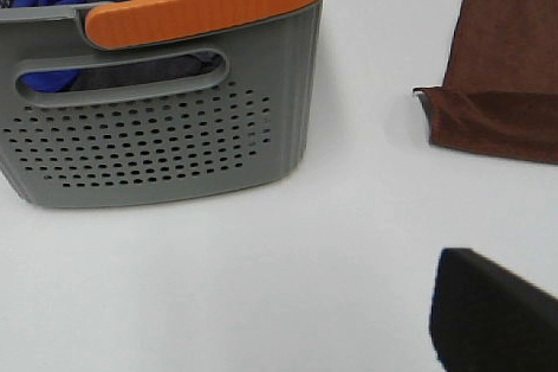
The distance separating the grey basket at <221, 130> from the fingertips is 261 mm.
